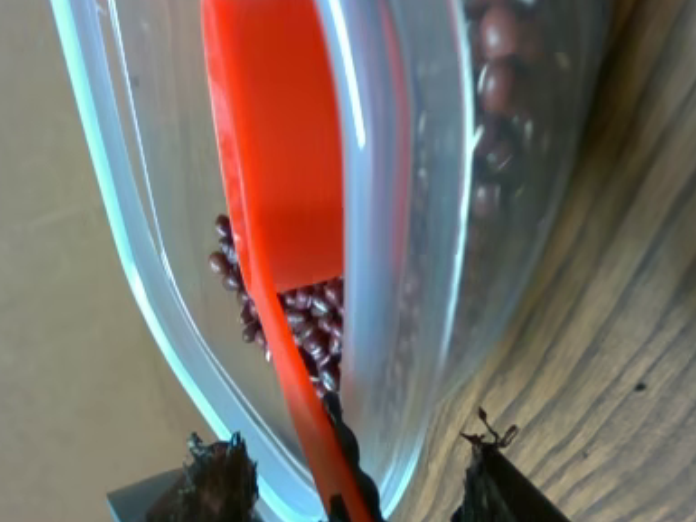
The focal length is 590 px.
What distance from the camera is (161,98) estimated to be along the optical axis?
154mm

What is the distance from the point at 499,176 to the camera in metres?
0.096

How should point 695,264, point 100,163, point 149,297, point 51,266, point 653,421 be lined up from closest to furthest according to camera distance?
point 695,264 → point 653,421 → point 100,163 → point 149,297 → point 51,266

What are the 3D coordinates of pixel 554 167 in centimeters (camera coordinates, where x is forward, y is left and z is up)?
(10.9, -3.9, 1.8)

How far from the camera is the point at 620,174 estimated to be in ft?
0.392

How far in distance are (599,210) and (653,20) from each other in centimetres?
4.0

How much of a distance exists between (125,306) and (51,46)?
274 millimetres

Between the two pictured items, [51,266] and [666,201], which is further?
[51,266]

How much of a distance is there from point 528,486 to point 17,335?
23.14 inches

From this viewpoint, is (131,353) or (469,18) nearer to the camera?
(469,18)

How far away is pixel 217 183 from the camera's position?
177mm

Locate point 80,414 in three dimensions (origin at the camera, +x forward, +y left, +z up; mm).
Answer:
(663, 299, -172)

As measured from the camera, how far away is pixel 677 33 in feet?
0.331

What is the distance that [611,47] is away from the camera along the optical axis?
0.364 ft

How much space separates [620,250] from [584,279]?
0.013 metres

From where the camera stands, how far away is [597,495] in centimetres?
16.0

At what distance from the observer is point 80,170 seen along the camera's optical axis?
507 mm

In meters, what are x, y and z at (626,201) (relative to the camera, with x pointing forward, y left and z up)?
(0.121, -0.058, 0.012)

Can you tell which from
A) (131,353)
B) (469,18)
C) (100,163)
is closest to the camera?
(469,18)

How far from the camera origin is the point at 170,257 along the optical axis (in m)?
0.185

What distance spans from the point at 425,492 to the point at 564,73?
0.616 feet

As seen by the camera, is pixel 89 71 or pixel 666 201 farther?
pixel 89 71

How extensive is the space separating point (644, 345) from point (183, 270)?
0.134 m
